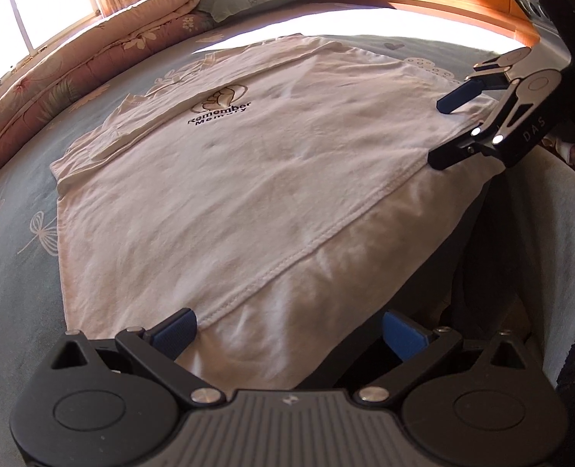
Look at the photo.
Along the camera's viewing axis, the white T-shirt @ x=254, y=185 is 206 mm out.
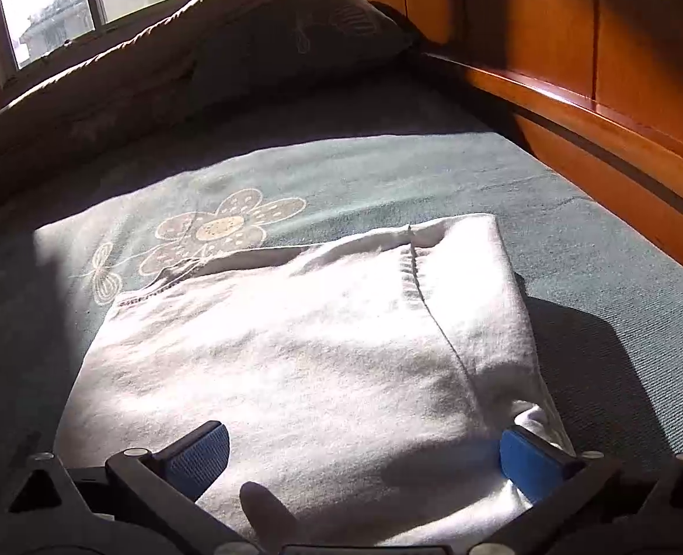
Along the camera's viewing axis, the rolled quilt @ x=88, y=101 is 811 mm out.
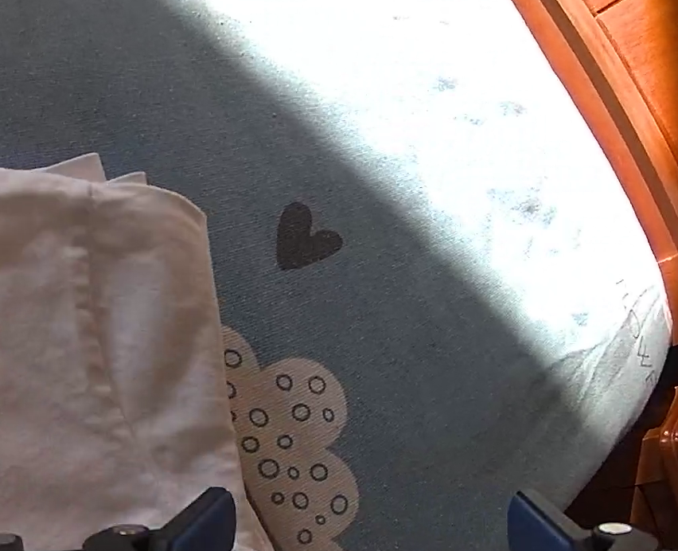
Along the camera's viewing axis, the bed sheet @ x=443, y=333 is 317 mm out.
